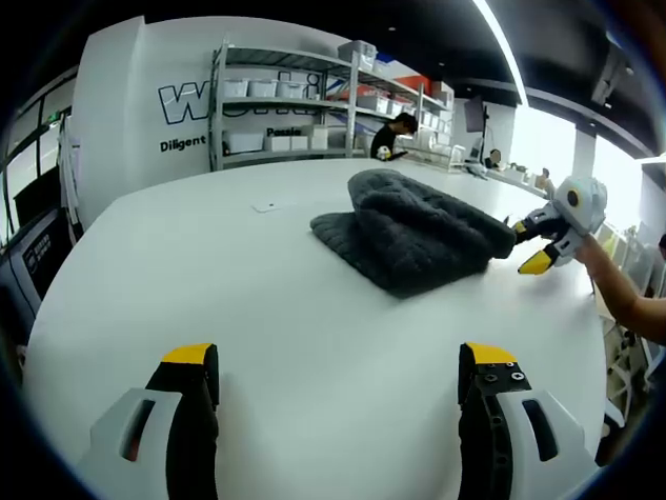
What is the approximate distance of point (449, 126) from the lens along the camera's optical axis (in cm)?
376.5

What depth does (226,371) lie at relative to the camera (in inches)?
4.87

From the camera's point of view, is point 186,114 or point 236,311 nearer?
point 236,311

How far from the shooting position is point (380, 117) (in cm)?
282.7

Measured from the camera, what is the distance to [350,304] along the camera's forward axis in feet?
0.631

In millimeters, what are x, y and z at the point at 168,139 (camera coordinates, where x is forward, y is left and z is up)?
(1623, 1696, 1131)

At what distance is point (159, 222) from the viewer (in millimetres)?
337

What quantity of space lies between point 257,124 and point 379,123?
198.1 cm

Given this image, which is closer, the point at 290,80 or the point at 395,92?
the point at 290,80

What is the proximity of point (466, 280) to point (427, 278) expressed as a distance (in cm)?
6.4

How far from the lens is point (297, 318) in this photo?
17.5 centimetres

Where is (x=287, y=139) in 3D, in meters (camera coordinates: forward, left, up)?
(2.186, 0.496, 1.198)

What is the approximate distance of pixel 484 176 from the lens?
1.314 meters

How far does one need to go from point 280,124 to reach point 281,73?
2.310 ft

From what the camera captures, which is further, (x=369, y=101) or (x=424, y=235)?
(x=369, y=101)

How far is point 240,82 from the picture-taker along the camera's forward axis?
1.504 metres

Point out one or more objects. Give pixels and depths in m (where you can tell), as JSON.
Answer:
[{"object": "person", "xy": [392, 135]}, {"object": "white round table", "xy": [259, 302], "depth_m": 0.187}, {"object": "dark grey towel", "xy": [406, 234], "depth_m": 0.219}]

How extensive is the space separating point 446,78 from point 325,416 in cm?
559.5
